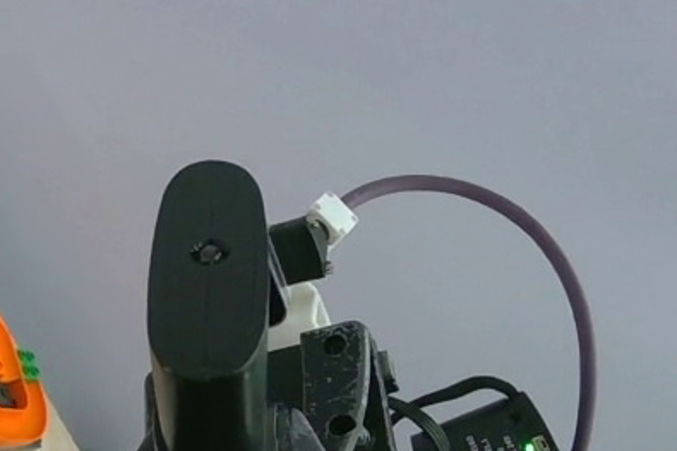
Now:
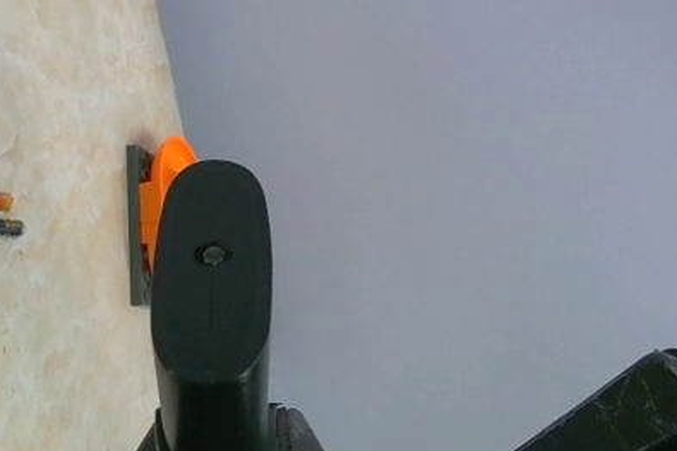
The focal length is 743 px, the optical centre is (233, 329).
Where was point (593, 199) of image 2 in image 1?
[357, 238]
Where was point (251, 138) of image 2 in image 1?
[52, 275]
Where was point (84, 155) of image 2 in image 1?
out of view
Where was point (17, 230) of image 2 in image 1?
out of view
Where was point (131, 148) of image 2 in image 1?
out of view
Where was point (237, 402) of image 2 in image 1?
on the gripper
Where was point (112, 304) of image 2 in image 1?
out of view
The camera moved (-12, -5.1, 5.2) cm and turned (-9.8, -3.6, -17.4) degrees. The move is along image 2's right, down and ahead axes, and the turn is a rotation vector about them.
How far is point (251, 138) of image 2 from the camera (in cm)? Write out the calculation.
In image 1: (52, 275)
Lens distortion: small
Corrected for the turn = (52, 275) rotated by (9.8, 3.6, 17.4) degrees = (139, 101)
Shift in x = 139 - 251 = -112 px
Pixels from centre = 139 - 233 = -94 px
Depth = (focal length · move right - pixels from centre · move ahead) / shift = (743 · (-12) - (-94) · 5.2) / (-112) = (-8916 - (-488.8)) / (-112) = -8427.2 / (-112) = 75.2 cm
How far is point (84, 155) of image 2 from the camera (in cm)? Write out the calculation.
In image 1: out of view, so can't triangulate
Estimated depth ≈ 52.4 cm
